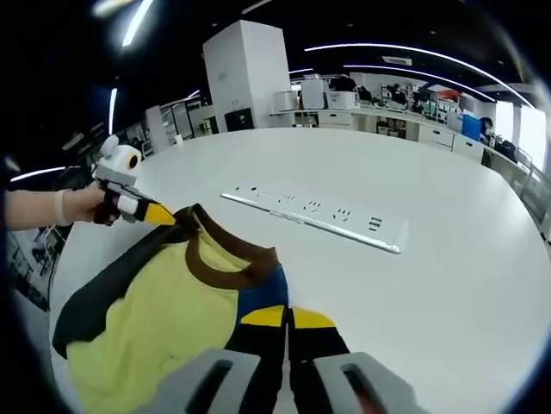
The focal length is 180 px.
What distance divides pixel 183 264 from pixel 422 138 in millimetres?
2047

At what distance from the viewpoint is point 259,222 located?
23.2 cm

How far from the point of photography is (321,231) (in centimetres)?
20.4

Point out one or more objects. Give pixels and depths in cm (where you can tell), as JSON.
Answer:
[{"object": "power strip", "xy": [314, 216], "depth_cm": 22.5}, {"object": "garment", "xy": [164, 315], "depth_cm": 12.7}, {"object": "table", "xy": [448, 259]}, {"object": "white pillar", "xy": [245, 74], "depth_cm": 183.2}, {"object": "collar", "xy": [225, 250], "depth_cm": 18.6}]

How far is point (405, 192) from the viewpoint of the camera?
246 mm

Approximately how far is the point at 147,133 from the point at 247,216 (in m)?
5.97

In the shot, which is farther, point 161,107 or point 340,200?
point 161,107

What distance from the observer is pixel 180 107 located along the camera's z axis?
4.25 m

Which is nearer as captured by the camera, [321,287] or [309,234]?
[321,287]

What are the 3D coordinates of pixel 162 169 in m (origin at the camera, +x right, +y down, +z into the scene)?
(-0.514, -0.220, 0.614)

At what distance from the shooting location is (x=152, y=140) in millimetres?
3999

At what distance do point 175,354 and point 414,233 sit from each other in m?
0.27

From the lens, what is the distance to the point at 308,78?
1655mm

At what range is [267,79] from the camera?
206.6 centimetres

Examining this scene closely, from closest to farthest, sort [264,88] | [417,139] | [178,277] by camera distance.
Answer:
[178,277] < [417,139] < [264,88]

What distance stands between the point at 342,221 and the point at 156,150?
19.715 feet

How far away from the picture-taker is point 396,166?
0.34 meters

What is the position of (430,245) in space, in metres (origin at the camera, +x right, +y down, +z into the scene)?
(0.165, 0.027, 0.157)
